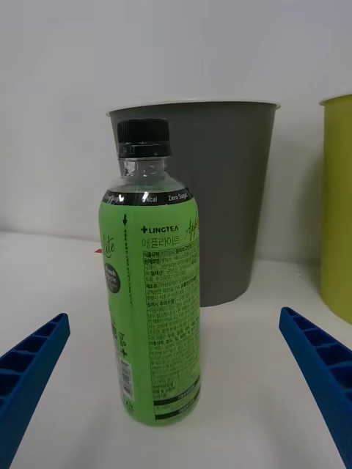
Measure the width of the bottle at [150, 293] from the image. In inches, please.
2.3 inches
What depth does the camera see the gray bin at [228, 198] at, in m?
0.307 meters
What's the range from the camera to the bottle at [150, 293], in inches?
6.7 inches
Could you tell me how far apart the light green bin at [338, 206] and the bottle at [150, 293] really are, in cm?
22.6 centimeters
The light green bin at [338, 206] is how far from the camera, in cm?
29.0 centimeters
